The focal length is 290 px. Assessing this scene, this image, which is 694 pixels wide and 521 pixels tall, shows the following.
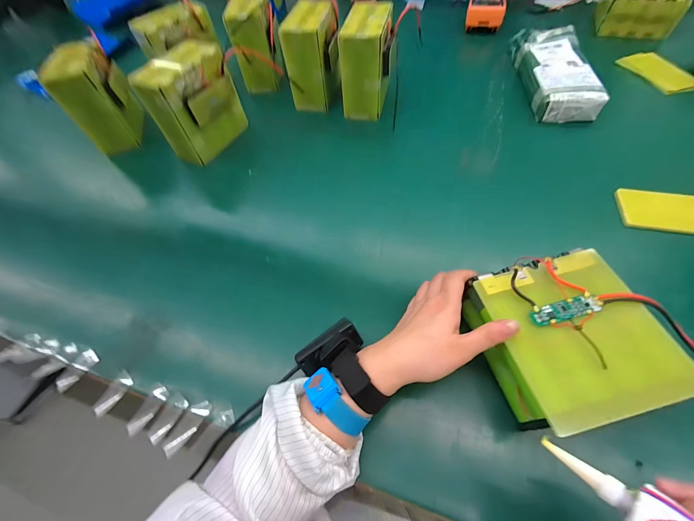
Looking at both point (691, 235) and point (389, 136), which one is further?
point (389, 136)

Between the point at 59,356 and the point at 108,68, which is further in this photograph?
the point at 108,68

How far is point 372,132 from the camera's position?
57.9 cm

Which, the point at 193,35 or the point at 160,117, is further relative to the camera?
the point at 193,35

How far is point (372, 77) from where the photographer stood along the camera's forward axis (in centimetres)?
52.5

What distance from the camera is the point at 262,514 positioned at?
225mm

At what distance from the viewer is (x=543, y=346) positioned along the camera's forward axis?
10.26 inches

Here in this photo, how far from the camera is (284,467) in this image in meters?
0.24

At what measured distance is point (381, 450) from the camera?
0.29 m

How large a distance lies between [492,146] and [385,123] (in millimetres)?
206

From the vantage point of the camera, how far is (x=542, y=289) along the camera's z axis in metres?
0.29

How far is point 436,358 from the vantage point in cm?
26.5

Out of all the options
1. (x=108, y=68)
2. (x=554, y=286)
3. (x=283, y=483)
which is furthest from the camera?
(x=108, y=68)

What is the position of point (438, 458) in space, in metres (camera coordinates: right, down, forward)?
(0.088, 0.190, 0.282)

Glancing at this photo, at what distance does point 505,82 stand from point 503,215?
1.197 ft

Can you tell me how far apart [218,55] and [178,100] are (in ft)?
0.35

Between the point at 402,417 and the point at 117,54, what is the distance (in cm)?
105.9

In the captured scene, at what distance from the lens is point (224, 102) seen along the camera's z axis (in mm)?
528

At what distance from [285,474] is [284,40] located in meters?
0.63

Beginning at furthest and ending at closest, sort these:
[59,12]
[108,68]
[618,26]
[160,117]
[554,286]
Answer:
[59,12] > [618,26] > [108,68] > [160,117] > [554,286]

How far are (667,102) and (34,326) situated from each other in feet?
3.90

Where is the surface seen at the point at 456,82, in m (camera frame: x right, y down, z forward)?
(0.271, -0.439, 0.724)

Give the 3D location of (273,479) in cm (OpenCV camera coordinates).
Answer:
(-5.8, 17.2, 23.2)
